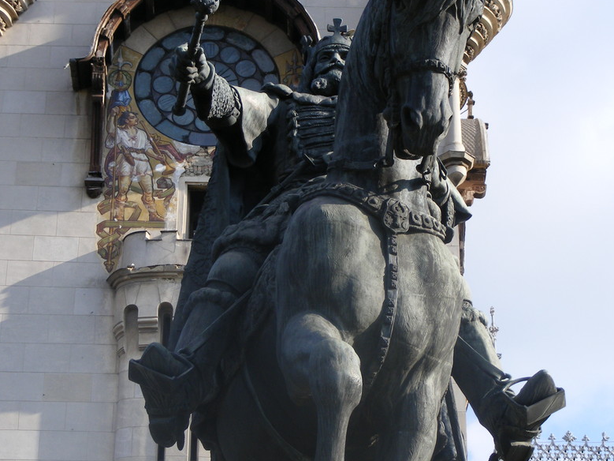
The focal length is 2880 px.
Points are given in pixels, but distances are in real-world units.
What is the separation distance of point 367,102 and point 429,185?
54cm

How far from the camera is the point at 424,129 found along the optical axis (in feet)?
33.3

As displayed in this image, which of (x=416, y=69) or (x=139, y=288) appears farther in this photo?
(x=139, y=288)

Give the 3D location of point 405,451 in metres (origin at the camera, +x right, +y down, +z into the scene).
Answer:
(0.36, 0.81, 10.54)

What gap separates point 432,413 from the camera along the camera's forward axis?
10733mm

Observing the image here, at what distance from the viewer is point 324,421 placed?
10132mm

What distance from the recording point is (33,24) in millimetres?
50763

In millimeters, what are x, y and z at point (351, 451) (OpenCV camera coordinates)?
(173, 866, 11296)

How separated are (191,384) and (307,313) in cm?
116

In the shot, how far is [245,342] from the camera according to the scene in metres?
11.8

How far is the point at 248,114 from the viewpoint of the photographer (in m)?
13.4

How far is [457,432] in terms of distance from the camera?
1198 cm

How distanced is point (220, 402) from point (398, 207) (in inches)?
59.5

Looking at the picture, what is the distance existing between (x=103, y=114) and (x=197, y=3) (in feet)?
121

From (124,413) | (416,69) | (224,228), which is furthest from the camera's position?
(124,413)

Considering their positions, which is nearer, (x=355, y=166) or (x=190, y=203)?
(x=355, y=166)

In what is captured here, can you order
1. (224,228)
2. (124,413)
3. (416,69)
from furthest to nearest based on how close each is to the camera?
(124,413)
(224,228)
(416,69)

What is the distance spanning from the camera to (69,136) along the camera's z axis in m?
49.0

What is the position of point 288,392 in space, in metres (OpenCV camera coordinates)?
(-0.07, 0.60, 10.69)

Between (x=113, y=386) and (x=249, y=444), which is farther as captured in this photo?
(x=113, y=386)

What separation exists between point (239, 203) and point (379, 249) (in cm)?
320

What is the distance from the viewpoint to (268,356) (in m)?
11.6

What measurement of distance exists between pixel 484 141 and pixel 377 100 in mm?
39824
